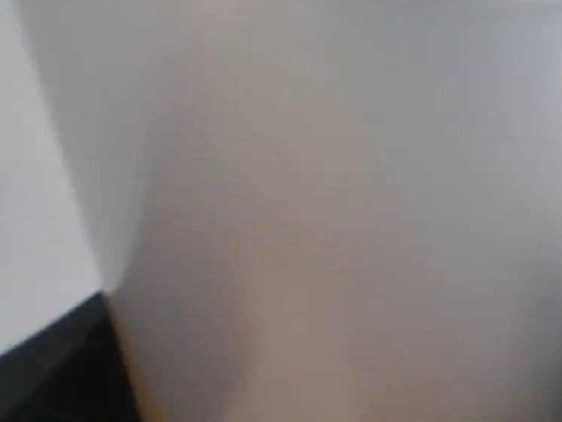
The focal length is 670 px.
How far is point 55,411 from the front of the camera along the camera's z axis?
82mm

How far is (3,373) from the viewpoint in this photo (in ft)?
0.277

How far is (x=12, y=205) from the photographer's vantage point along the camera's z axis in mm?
298

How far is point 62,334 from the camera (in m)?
0.094

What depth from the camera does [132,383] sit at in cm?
10.6

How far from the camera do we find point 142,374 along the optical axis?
107mm

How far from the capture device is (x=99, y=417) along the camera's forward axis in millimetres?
95

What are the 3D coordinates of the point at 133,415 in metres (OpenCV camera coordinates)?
(-0.022, 0.031, 0.107)

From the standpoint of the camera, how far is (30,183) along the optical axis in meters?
0.303

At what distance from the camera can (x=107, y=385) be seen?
9.7 cm
